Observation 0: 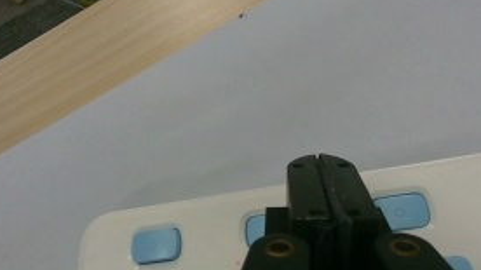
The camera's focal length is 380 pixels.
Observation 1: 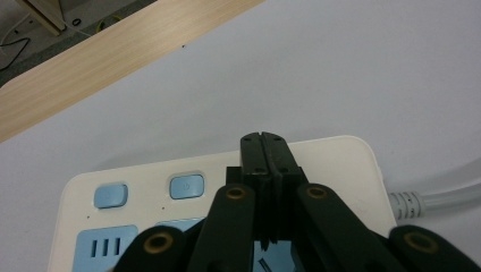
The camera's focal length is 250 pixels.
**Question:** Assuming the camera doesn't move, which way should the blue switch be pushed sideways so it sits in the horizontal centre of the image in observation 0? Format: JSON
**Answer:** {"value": "right"}

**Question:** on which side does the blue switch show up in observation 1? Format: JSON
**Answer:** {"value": "left"}

